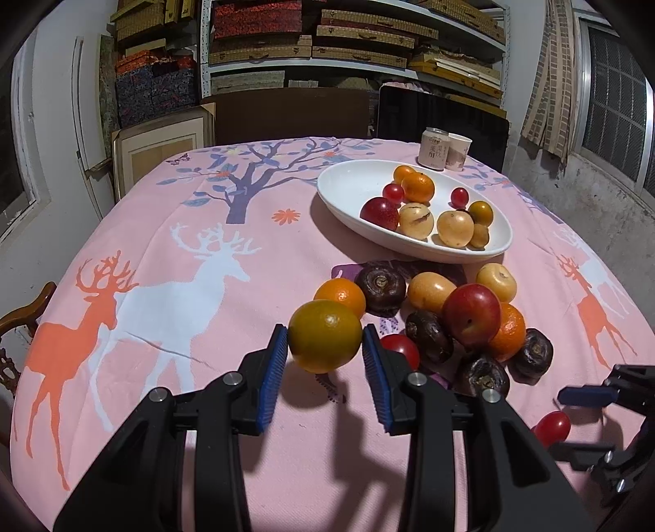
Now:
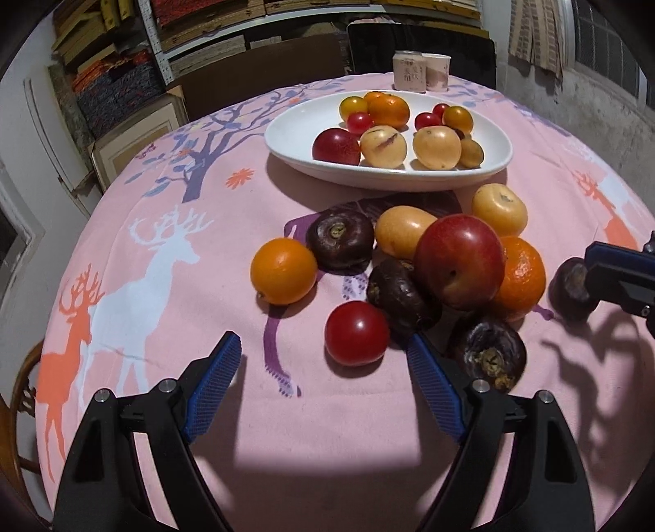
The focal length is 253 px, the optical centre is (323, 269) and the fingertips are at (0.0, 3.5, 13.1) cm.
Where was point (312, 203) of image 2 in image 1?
[353, 255]
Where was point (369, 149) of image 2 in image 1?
[407, 221]
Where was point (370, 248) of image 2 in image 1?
[402, 299]
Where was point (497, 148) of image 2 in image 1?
[500, 235]
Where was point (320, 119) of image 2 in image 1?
[361, 181]
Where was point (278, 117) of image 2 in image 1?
[325, 170]
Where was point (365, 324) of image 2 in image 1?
[405, 351]
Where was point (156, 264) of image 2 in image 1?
[205, 273]
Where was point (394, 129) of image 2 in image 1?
[426, 207]
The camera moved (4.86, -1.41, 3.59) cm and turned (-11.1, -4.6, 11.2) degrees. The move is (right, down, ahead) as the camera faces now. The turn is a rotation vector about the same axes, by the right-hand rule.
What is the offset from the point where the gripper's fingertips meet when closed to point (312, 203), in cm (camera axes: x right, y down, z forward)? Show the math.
Same point in image 1: (353, 255)
Lens distortion: small
Corrected for the turn = (353, 255) rotated by (11.1, 4.6, -11.2) degrees = (367, 196)
Disparity in x = 367 - 312 = 55 px
Pixels from centre = 367 - 323 = 44 px
Depth = (focal length × move right - pixels from centre × move ahead) / disparity = (253 × 4.86 - 44 × 3.59) / 55 = (1229.58 - 157.96) / 55 = 1071.62 / 55 = 19.5 cm
Right of the camera = (x - centre x) × depth / focal length = (312 - 323) × 19.5 / 253 = -0.8 cm
Down from the camera = (y - centre y) × depth / focal length = (203 - 269) × 19.5 / 253 = -5.1 cm
From the fingertips = (right, down, depth) - fingertips = (-0.8, -5.1, 19.5) - (0.0, 3.5, 13.1) = (-0.8, -8.6, 6.4) cm
Between the fingers? no
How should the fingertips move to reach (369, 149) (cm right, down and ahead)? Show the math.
Same point in image 1: (407, 221)
Lens distortion: small
Corrected for the turn = (407, 221) rotated by (11.1, 4.6, -11.2) degrees = (419, 146)
Disparity in x = 419 - 369 = 50 px
Pixels from centre = 419 - 323 = 96 px
Depth = (focal length × move right - pixels from centre × move ahead) / disparity = (253 × 4.86 - 96 × 3.59) / 50 = (1229.58 - 344.64) / 50 = 884.94 / 50 = 17.7 cm
Right of the camera ≈ 3.5 cm
Down from the camera ≈ -9.3 cm
From the fingertips = (right, down, depth) - fingertips = (3.5, -9.3, 17.7) - (0.0, 3.5, 13.1) = (3.5, -12.8, 4.6) cm
Between the fingers? no
